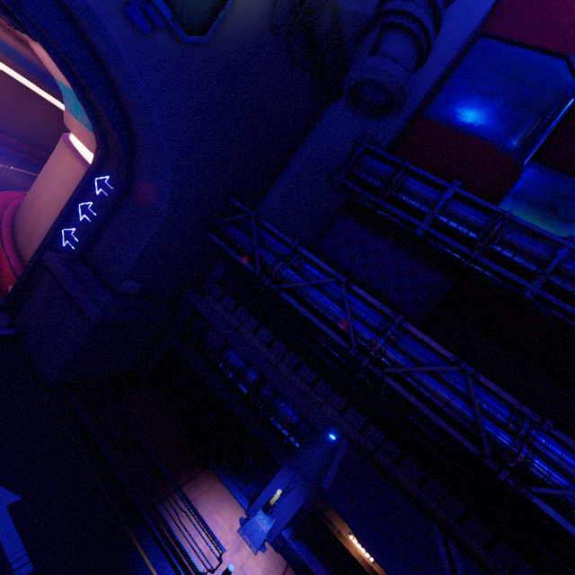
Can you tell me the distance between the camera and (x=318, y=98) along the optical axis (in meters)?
14.1

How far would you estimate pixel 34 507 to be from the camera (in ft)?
27.3

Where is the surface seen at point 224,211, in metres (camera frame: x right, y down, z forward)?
(-3.06, -3.66, 13.88)

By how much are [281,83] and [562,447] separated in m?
16.6

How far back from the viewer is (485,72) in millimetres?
15867

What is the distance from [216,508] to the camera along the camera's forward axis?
1177 cm

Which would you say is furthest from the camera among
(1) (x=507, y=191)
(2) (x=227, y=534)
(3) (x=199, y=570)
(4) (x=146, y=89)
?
(1) (x=507, y=191)

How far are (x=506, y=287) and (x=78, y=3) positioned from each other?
17654 millimetres

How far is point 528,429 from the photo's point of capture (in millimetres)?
9328

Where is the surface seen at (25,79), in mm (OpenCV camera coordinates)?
(-31057, -24665, 34094)

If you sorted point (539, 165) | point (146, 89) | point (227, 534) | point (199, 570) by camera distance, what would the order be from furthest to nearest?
point (539, 165), point (227, 534), point (199, 570), point (146, 89)

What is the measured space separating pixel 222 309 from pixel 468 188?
1425cm

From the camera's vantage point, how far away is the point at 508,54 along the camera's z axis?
51.2ft

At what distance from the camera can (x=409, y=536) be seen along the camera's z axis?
26.5 ft

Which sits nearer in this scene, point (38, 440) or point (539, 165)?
point (38, 440)

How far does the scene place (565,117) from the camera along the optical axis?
673 inches

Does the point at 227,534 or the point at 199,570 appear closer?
the point at 199,570

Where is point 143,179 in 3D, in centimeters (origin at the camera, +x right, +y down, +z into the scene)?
(-587, -440, 1170)

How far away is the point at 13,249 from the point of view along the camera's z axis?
1600cm

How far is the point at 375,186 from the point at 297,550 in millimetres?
17006

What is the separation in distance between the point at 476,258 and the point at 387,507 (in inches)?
405

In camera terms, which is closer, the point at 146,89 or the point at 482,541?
the point at 146,89

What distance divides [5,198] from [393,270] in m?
30.9
